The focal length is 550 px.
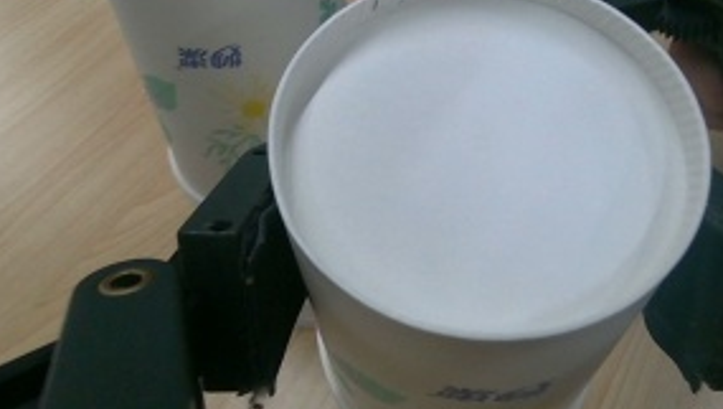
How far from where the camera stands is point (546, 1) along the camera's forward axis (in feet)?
0.27

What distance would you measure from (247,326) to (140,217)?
0.786ft

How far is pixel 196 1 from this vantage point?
0.12 m

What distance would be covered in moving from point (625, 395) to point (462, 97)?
206 millimetres

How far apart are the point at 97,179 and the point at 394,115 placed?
27.9cm

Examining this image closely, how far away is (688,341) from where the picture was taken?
0.257ft

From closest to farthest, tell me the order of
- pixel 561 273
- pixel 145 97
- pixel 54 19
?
1. pixel 561 273
2. pixel 145 97
3. pixel 54 19

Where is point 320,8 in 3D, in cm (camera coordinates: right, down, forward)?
(-1.0, -4.9, 13.8)

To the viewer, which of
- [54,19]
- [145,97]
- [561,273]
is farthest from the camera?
[54,19]

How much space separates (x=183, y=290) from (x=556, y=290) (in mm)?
49

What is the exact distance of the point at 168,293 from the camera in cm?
7.3

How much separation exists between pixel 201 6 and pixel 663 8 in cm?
15.9

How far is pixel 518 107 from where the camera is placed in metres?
0.07

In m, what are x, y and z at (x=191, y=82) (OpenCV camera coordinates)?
(-0.041, -0.030, 0.140)

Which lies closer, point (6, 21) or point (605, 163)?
point (605, 163)

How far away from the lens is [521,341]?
6.0 centimetres

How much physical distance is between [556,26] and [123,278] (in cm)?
7.1

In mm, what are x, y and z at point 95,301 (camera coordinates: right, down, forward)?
(-32, 12, 73)

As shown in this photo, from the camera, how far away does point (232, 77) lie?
138mm

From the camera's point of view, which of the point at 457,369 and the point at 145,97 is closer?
the point at 457,369

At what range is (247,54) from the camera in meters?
0.13

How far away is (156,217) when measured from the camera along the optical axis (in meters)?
0.30
